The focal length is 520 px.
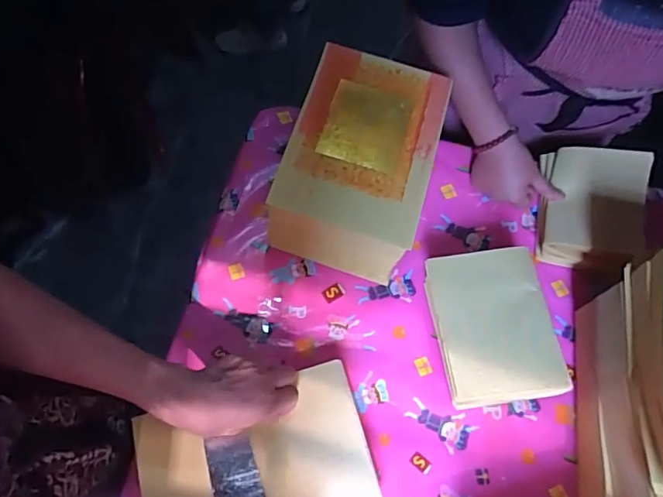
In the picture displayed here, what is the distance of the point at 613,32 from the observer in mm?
514

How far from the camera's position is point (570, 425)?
61.5 cm

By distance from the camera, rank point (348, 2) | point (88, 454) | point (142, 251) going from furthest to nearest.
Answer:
point (348, 2) > point (142, 251) > point (88, 454)

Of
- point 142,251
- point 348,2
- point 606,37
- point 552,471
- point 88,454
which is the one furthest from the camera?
point 348,2

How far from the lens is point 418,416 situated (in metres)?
0.604

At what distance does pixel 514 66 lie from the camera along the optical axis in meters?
0.711

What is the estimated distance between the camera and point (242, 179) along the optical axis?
2.280 ft

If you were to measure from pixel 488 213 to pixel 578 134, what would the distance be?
21.1 centimetres

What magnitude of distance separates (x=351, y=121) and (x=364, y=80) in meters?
0.053

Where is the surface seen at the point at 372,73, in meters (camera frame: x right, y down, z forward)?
(0.047, -0.204, 0.605)

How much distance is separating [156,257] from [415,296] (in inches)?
41.10

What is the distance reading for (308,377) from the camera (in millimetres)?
565

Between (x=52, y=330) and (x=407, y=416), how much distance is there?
39.3 cm

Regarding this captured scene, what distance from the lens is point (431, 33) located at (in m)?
0.620

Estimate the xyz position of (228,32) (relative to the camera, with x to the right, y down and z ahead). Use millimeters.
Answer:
(-346, -722, 1707)

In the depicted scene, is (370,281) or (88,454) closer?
(88,454)

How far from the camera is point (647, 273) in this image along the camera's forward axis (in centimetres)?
51.8

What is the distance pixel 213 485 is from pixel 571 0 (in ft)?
1.948

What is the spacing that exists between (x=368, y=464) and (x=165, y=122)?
3.690ft

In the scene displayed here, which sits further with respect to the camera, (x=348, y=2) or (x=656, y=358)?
(x=348, y=2)

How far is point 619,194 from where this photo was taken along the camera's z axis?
0.679 meters

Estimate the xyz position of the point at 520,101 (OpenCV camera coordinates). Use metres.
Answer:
(0.262, -0.204, 0.732)

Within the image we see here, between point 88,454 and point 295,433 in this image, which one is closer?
point 88,454
